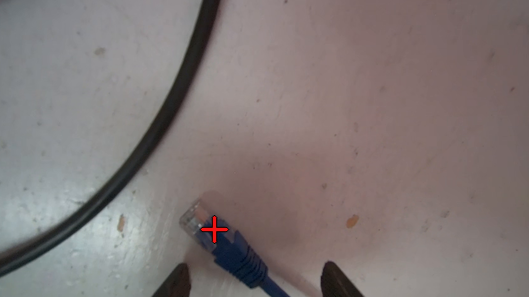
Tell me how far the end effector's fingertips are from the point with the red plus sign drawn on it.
26 millimeters
